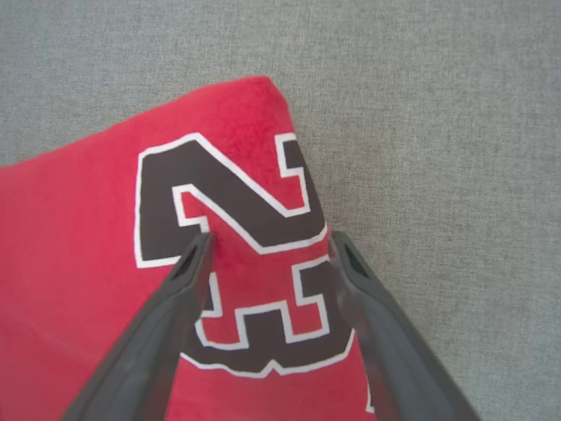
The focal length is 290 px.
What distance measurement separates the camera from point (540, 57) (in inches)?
5.07

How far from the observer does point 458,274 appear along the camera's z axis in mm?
129

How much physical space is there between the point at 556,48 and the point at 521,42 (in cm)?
1.6

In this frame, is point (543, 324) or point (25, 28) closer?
point (543, 324)

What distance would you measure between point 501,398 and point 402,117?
0.136 m

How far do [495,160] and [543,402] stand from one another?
0.111 meters

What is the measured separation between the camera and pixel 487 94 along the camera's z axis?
130mm

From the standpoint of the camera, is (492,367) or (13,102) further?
(13,102)

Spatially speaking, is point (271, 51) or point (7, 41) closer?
point (271, 51)

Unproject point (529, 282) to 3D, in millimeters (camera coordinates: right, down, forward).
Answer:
(110, 32, 124)

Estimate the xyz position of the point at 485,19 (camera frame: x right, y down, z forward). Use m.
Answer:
(0.100, -0.093, 0.135)

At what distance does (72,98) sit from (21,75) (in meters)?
0.049

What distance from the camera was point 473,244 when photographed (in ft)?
0.419

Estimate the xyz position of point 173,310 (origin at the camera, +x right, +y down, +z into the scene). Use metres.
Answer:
(-0.026, 0.025, 0.071)

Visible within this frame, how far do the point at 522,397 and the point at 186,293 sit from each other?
15.5cm

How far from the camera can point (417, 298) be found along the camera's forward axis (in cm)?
13.2

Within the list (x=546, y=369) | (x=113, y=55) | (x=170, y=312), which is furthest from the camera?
(x=113, y=55)

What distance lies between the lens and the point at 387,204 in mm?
134

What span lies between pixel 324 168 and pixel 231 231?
0.061m

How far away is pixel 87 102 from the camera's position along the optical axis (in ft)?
0.546

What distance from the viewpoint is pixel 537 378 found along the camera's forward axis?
0.123 metres

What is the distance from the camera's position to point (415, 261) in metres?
0.132

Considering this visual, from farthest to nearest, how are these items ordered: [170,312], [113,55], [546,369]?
[113,55], [546,369], [170,312]
